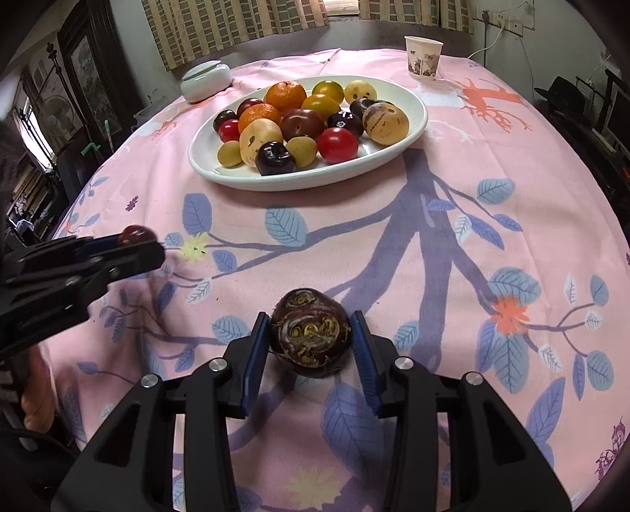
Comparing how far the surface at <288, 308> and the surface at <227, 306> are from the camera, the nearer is the surface at <288, 308>.
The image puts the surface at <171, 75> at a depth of thirty-nine inches.
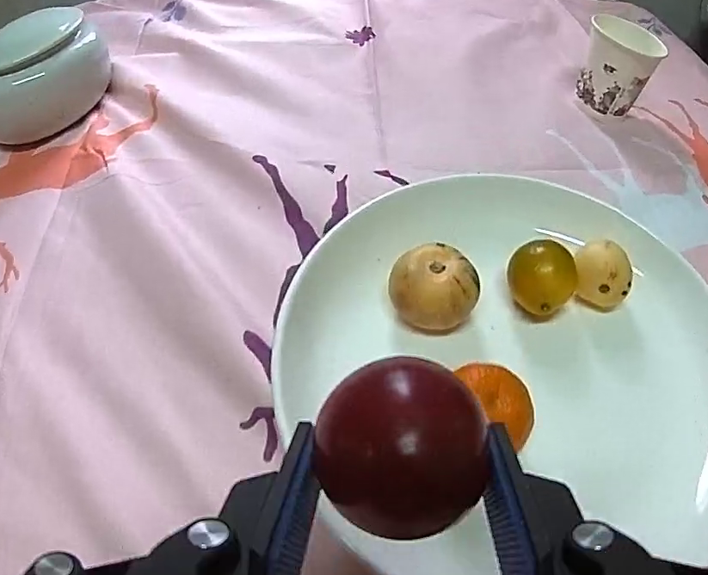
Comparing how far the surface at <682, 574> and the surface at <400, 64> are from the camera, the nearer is the surface at <682, 574>.
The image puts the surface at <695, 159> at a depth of fifteen inches.
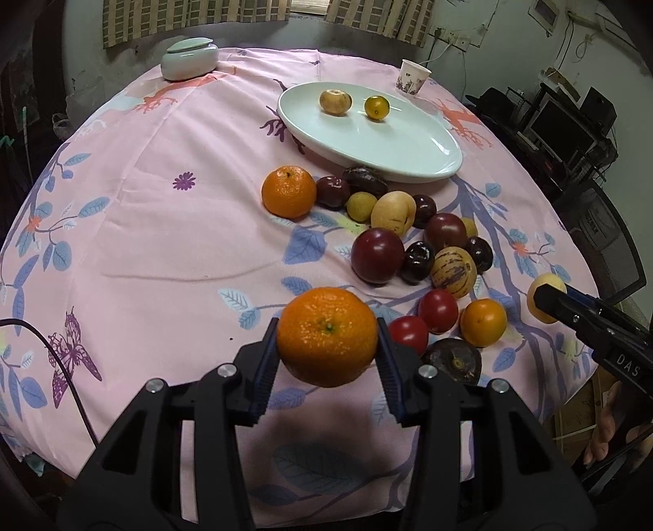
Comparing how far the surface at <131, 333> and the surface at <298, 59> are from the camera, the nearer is the surface at <131, 333>.
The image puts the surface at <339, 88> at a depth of fourteen inches.
